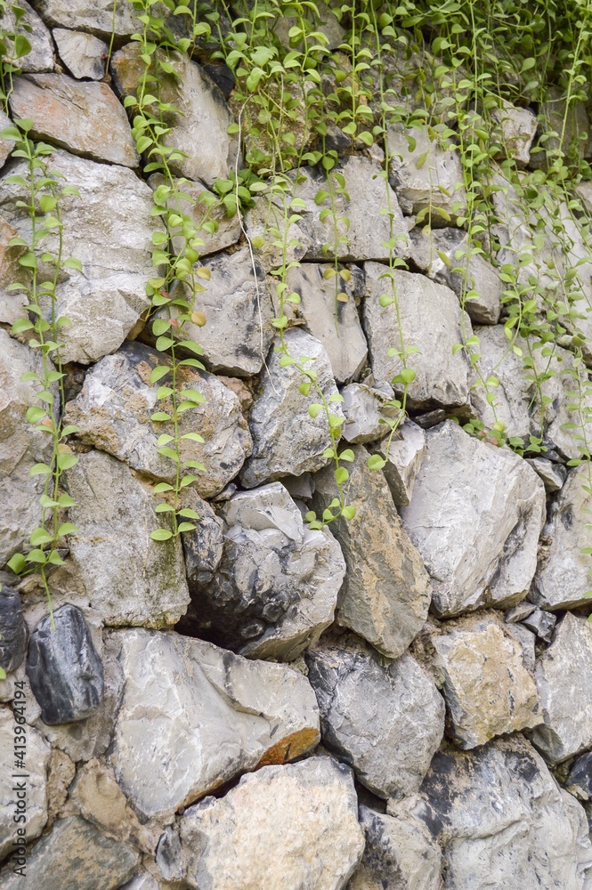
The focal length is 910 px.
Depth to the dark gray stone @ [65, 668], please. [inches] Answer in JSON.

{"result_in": 65.6}

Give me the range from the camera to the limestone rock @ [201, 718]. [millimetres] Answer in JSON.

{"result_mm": 1756}

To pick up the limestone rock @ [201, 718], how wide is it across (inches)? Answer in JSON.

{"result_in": 15.5}

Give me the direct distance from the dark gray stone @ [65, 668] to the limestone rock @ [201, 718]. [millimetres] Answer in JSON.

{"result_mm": 284}

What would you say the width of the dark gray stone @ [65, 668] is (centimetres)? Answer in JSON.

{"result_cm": 13.9}

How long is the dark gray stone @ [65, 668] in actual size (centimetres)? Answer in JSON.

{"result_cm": 21.3}

